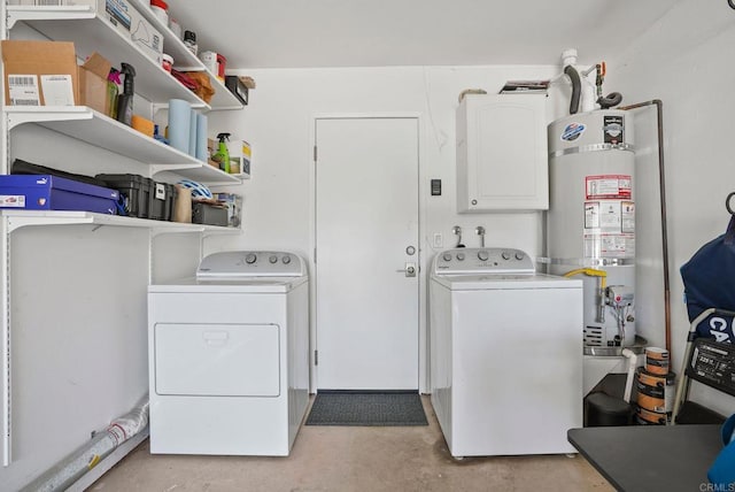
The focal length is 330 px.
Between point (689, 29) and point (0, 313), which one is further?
point (689, 29)

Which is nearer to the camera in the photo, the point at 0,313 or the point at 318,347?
the point at 0,313

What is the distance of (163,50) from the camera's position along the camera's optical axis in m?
1.79

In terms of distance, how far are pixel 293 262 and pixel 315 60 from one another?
1.44 m

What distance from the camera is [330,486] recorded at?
155 cm

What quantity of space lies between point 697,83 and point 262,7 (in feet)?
7.66

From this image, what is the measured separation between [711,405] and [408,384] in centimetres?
161

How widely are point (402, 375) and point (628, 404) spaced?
1312mm

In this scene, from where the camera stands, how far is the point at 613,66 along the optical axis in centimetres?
233

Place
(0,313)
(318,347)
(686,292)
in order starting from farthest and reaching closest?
(318,347), (686,292), (0,313)

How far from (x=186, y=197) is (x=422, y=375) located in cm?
193

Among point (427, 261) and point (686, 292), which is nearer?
point (686, 292)

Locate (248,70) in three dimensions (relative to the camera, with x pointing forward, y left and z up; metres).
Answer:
(2.48, 0.89, 1.31)

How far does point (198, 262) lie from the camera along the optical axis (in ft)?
8.00

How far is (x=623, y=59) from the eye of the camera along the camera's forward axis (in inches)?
88.4

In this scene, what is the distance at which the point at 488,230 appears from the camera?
245cm

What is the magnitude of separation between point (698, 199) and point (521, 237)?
0.95 meters

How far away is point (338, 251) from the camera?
245cm

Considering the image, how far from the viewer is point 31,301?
4.27ft

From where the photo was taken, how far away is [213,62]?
2.08 m

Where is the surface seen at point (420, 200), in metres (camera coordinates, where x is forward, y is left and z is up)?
(2.44, -0.39, 0.33)

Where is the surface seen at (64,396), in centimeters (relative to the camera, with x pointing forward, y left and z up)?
(144, 131, -65)

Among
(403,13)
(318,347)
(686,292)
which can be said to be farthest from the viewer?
(318,347)
